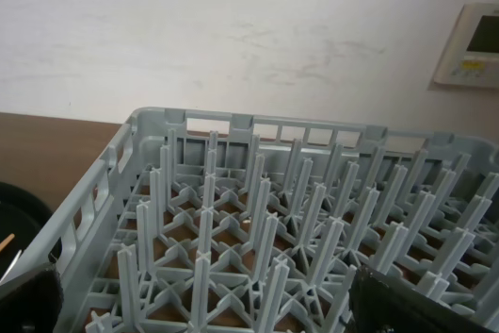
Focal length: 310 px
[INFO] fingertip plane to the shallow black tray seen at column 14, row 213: 23.6 cm.
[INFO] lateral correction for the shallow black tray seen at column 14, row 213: Left.
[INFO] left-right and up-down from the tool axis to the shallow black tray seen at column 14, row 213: Left 23.1 cm, then down 12.9 cm.
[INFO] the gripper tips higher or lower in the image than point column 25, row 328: Higher.
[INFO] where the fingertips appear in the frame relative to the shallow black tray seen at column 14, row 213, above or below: Below.
